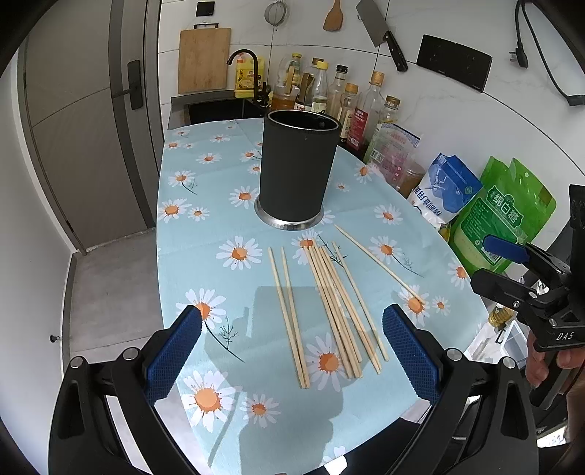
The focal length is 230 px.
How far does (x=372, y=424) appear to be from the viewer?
0.174m

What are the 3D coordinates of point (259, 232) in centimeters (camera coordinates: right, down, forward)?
(-5.4, -1.8, 34.1)

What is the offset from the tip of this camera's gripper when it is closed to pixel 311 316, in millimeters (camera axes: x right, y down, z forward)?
(20, 51, 129)

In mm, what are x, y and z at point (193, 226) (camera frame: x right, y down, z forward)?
(-160, -29, 332)

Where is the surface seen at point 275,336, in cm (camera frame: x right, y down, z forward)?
(-2.1, 10.3, 23.8)

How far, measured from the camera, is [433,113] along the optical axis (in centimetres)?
36.0

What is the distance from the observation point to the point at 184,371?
0.626 ft

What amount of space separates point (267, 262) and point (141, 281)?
1.262 m

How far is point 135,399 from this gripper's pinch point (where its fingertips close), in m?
0.101

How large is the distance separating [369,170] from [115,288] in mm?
1513

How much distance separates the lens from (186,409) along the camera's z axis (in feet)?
0.533

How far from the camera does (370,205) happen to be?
0.432 m

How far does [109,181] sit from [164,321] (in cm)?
133.3

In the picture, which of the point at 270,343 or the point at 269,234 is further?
the point at 269,234

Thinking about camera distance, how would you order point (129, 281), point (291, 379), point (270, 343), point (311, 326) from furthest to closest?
1. point (129, 281)
2. point (311, 326)
3. point (270, 343)
4. point (291, 379)

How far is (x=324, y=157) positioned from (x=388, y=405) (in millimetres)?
317

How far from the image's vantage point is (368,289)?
0.969 feet

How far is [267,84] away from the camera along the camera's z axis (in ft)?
3.287

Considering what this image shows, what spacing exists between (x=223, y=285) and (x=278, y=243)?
0.338 feet

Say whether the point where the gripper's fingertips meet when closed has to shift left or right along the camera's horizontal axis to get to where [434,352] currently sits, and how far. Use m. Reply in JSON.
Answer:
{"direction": "right", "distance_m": 0.054}

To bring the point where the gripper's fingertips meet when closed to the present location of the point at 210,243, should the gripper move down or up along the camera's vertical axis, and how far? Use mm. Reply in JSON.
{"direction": "up", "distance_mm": 36}

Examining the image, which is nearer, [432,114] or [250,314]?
[250,314]

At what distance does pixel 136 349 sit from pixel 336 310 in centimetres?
23.6

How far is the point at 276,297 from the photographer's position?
0.891ft

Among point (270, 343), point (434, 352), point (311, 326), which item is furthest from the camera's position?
point (311, 326)

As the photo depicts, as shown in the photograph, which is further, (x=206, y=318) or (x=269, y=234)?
(x=269, y=234)

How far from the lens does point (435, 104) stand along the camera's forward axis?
0.345 m
